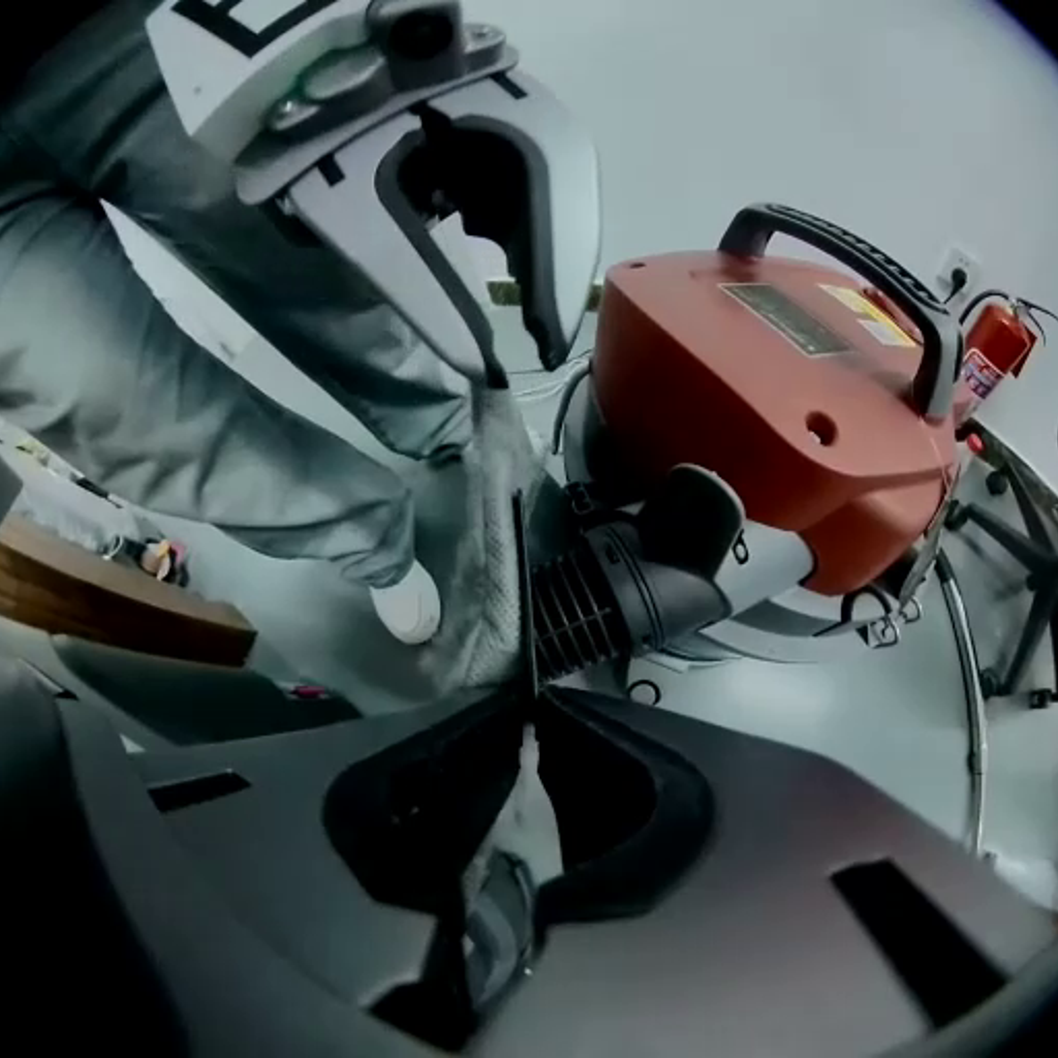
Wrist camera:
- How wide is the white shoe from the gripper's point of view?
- 11.3 cm
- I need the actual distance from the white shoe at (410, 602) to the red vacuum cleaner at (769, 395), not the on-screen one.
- 56.2 cm
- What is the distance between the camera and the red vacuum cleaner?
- 8.3 cm
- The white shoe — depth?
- 52.9 cm
